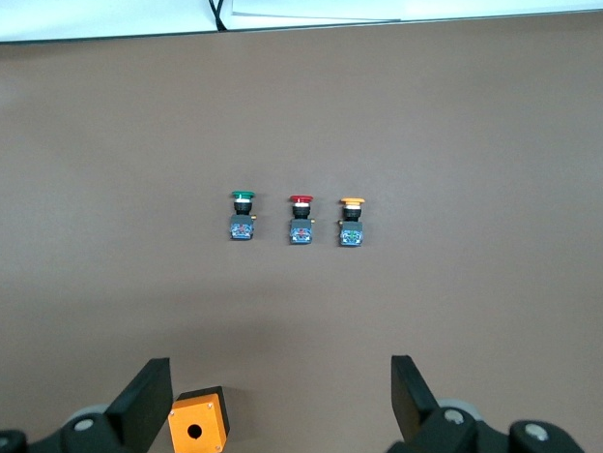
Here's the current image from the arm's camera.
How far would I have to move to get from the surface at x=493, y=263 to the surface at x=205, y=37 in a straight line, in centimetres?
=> ~62.6 cm
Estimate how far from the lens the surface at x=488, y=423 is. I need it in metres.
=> ~0.630 m
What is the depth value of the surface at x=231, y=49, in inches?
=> ~25.1 in
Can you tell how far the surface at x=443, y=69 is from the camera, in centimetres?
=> ~63.5 cm
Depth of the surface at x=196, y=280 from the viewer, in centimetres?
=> ~63.3 cm
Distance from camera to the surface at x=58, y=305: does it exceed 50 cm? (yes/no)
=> yes
